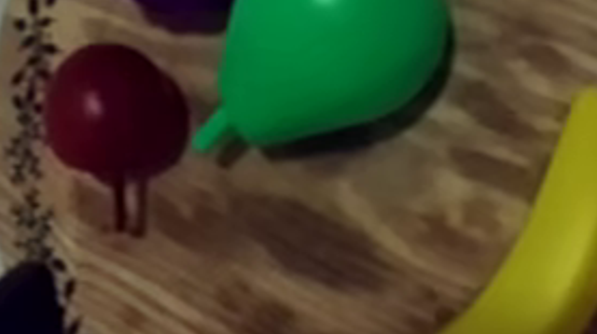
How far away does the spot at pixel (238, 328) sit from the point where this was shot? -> 31.2 centimeters, roughly.
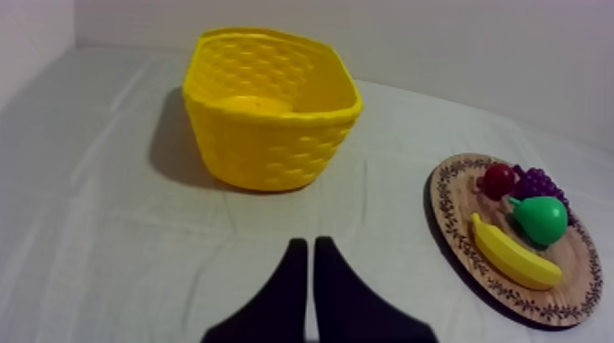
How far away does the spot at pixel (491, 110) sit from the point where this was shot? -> 76.4 centimeters, roughly.
